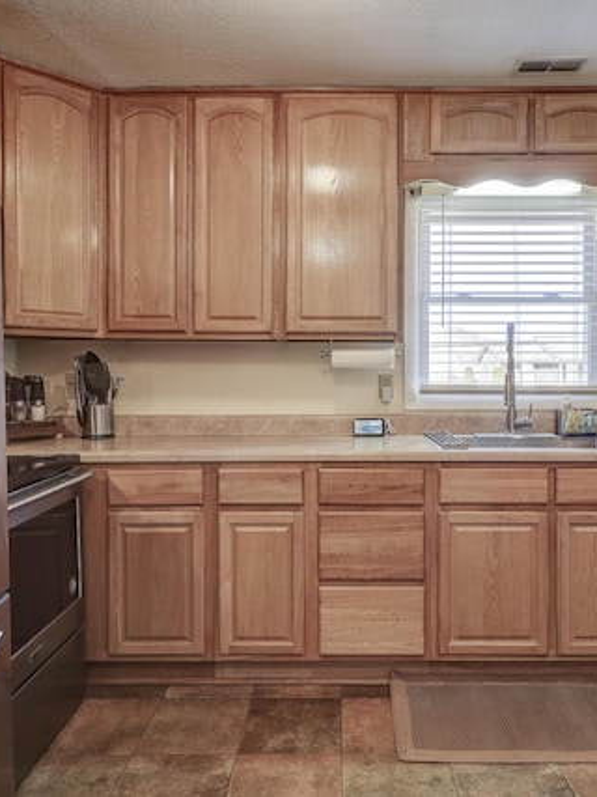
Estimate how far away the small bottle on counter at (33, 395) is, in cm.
296.1
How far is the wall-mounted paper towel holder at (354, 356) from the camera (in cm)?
296.7
